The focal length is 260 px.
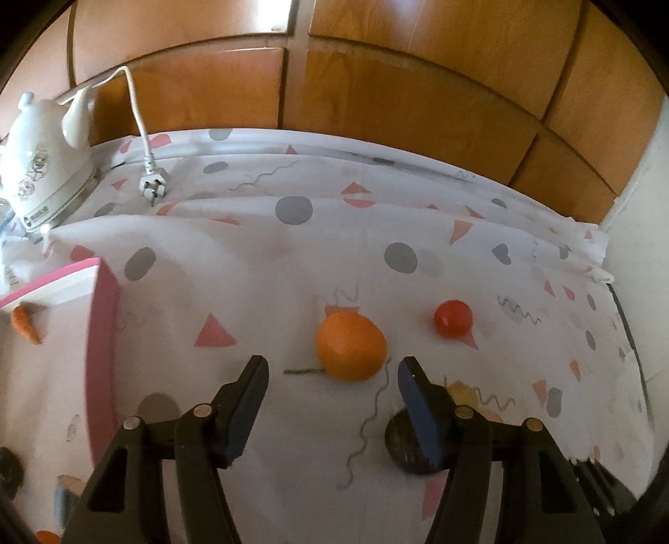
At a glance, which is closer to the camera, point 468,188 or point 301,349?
point 301,349

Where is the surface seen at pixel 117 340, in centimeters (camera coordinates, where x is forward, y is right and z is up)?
(12.4, -14.3, -3.3)

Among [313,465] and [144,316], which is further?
[144,316]

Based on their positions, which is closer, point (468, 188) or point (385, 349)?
point (385, 349)

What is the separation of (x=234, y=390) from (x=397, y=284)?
0.15m

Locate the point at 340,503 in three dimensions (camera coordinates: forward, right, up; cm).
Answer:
(10.1, 0.4, -11.2)

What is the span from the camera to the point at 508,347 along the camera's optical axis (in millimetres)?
182

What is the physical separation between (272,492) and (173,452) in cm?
6.6

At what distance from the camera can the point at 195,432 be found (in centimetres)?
6.4

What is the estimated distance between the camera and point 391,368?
6.19 inches

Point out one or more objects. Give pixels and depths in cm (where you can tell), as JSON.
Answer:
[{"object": "patterned cloth", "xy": [259, 268], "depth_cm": 17.8}, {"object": "pink-edged box", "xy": [100, 335]}]

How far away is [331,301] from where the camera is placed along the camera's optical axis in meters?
0.18

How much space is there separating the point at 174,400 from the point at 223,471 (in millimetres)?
48

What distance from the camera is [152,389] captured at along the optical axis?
0.376 ft

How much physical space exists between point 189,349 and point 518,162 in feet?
1.65

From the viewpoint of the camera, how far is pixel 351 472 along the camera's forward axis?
113mm

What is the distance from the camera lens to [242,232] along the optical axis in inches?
7.41

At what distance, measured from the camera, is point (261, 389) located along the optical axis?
0.345ft
